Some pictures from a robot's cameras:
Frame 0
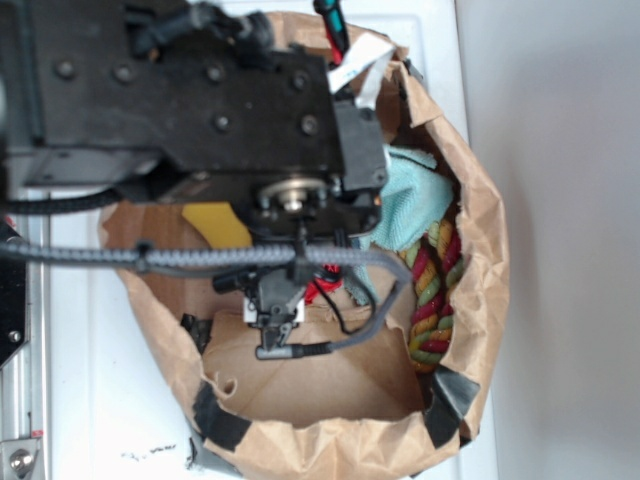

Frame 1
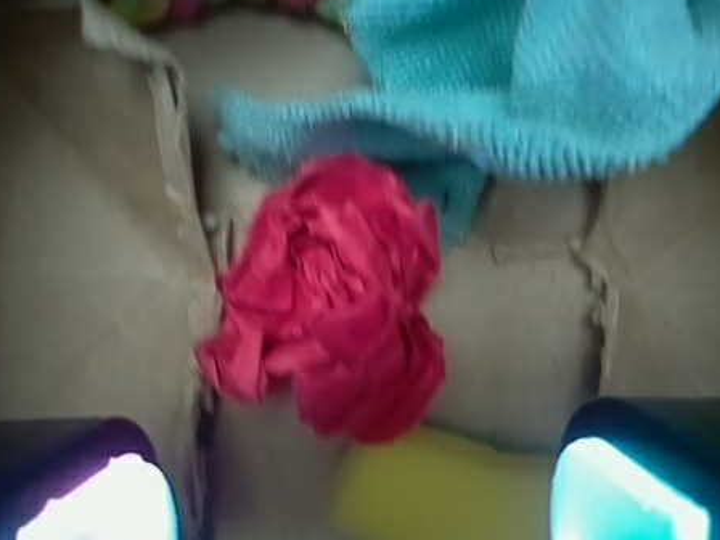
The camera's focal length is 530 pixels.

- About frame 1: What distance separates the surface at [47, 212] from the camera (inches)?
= 5.6
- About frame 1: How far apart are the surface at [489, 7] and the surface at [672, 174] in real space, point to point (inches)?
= 2.8
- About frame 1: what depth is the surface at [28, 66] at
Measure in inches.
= 5.6
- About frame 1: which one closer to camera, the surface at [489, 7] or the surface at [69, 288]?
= surface at [489, 7]
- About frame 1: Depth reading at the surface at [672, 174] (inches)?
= 5.4
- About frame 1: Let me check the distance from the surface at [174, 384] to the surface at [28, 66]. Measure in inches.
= 3.9
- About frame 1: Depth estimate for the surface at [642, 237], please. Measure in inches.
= 5.5
